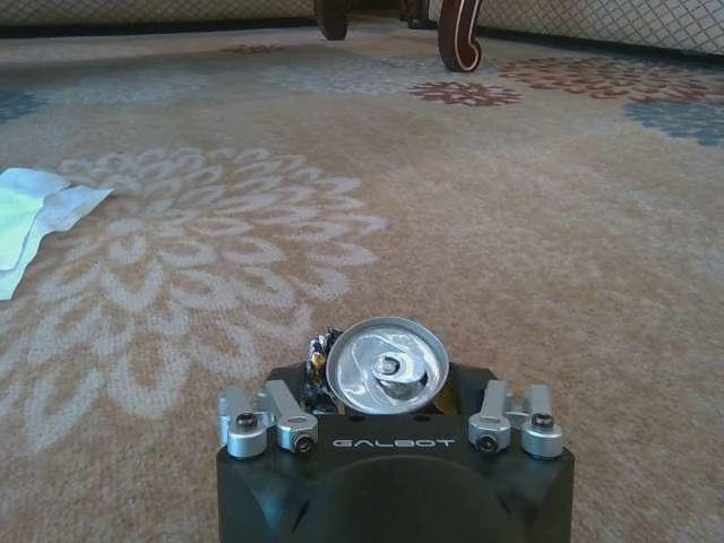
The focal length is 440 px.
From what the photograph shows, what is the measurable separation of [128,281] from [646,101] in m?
0.883

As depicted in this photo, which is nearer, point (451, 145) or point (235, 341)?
point (235, 341)

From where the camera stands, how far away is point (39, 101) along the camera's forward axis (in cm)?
78.1

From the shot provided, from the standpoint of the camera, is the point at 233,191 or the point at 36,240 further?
the point at 233,191

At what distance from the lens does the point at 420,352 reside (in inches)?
7.79

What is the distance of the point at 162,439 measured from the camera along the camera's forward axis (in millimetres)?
211

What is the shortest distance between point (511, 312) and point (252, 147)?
410 millimetres

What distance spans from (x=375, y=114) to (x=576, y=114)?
0.324 meters

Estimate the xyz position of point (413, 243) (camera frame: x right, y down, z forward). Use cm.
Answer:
(4.6, -2.5, 36.8)

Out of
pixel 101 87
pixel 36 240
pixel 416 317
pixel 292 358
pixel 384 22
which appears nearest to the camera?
pixel 292 358

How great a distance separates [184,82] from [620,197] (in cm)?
85.1

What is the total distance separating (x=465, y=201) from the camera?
0.434 meters

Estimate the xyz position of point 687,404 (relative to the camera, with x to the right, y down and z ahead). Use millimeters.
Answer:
(171, 68, 228)

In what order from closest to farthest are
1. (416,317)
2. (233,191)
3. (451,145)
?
1. (416,317)
2. (233,191)
3. (451,145)

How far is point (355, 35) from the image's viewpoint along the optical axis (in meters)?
1.651

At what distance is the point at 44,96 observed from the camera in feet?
2.646

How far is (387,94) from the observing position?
82.7cm

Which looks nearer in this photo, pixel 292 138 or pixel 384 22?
pixel 292 138

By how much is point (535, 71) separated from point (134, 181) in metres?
0.940

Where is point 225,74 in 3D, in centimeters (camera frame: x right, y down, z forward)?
(-29.8, -45.4, 99.6)

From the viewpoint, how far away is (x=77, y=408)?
0.225 metres

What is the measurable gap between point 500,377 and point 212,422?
0.154 m

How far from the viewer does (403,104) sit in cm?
76.0
